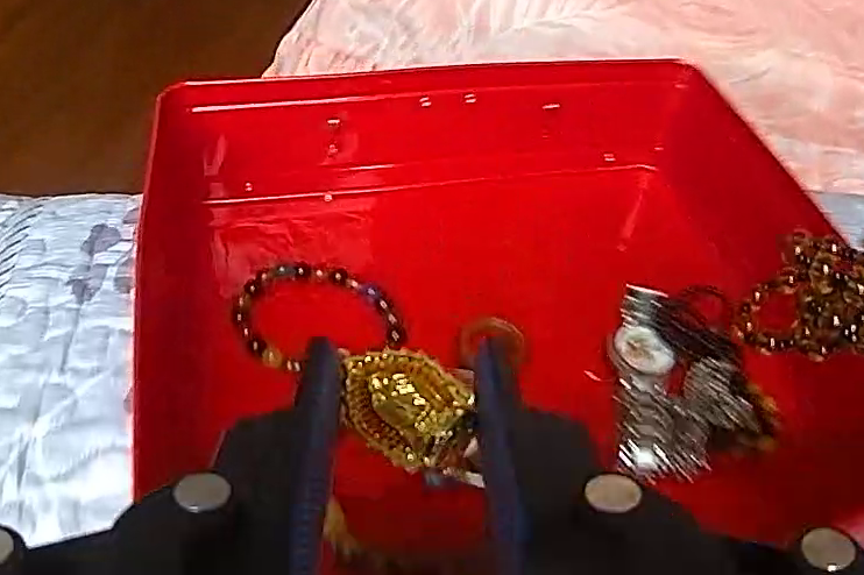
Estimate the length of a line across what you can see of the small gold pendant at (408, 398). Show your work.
Actual size ≈ 2.2 cm
Opposite edges: (408, 350), (408, 470)
Size in pixels = 470 − 350 = 120 px
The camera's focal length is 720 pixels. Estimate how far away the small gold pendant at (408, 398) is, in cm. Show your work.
Depth = focal length × actual size ÷ size in pixels = 720 × 2.2 ÷ 120 = 13.2 cm
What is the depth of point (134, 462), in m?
0.156
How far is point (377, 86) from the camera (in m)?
0.301
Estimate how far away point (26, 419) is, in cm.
22.8
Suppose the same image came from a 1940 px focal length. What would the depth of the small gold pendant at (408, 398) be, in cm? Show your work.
Depth = focal length × actual size ÷ size in pixels = 1940 × 2.2 ÷ 120 = 35.6 cm
